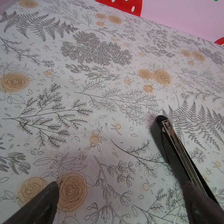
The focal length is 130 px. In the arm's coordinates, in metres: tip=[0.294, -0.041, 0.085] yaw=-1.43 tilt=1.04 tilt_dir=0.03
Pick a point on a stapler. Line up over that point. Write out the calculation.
Stapler: pixel (174, 146)
Spot straight below the gripper: (108, 195)
Offset right in the picture ≈ 0.087 m
Offset up in the picture ≈ 0.054 m
Picture right, in the arm's axes = (cos(yaw), sin(yaw)) = (cos(-1.43), sin(-1.43)) = (0.140, -0.990)
Picture up, in the arm's axes = (-sin(yaw), cos(yaw)) = (0.990, 0.140)
Move = offset right · picture right + offset up · picture up = 0.087 · (0.140, -0.990) + 0.054 · (0.990, 0.140) = (0.066, -0.079) m
New position = tip + move = (0.294, -0.041) + (0.066, -0.079) = (0.360, -0.120) m
Length of the move = √(0.066² + (-0.079)²) = 0.103 m
Lined up already (within 0.02 m)? 0.103 ≥ 0.02, so no
